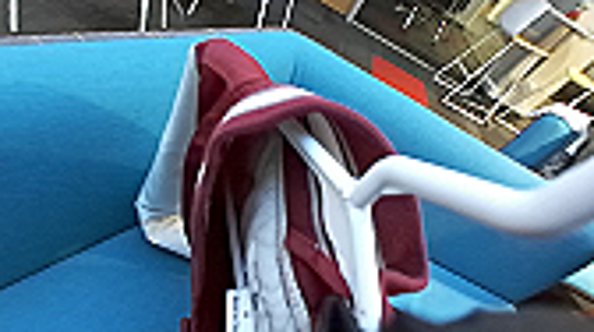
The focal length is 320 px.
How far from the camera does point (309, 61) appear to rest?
0.730 meters

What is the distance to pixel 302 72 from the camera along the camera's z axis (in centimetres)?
73.9

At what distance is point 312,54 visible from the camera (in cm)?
72.9

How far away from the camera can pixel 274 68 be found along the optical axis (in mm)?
686

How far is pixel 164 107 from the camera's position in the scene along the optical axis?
1.625 ft
